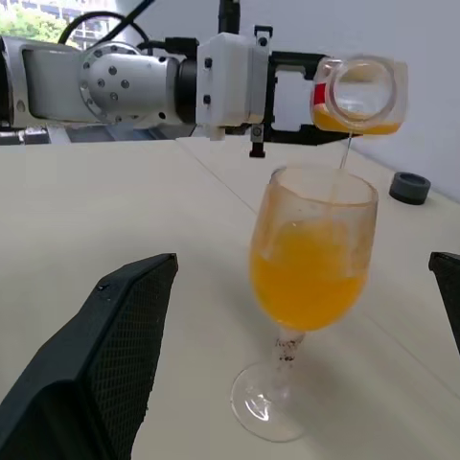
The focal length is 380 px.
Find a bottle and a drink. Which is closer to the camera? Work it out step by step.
Bottle: at (359, 93), depth ~ 21.8 cm
Drink: at (306, 283), depth ~ 19.8 cm
Comparison: 19.8 < 21.8
Answer: drink
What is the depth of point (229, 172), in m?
0.655
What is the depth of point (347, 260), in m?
0.199
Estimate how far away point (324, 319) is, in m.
0.214
